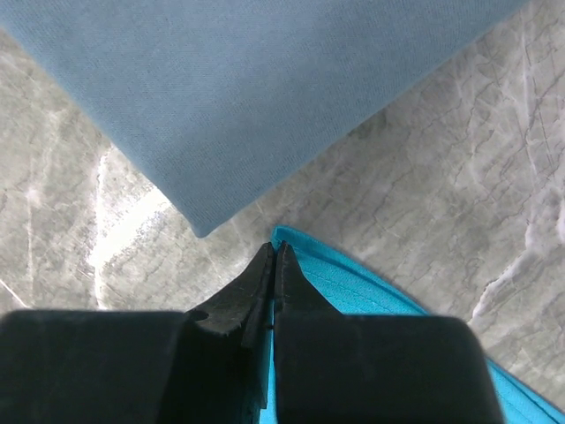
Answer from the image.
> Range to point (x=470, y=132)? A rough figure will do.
I'd estimate 14 cm.
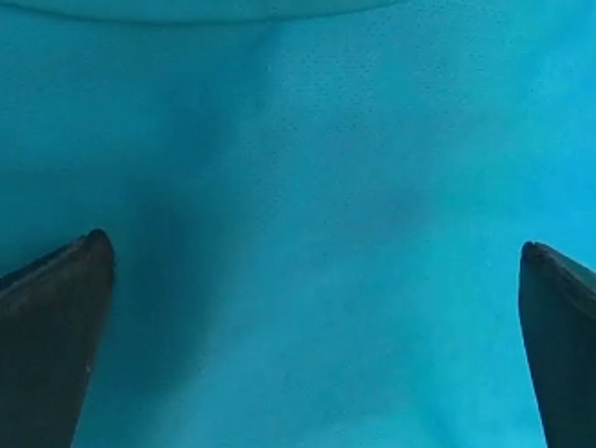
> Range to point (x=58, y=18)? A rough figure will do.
I'd estimate 14 cm.
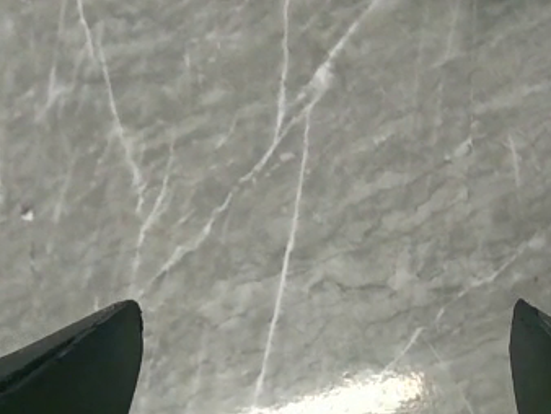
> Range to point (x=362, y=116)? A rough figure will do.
I'd estimate 37 cm.
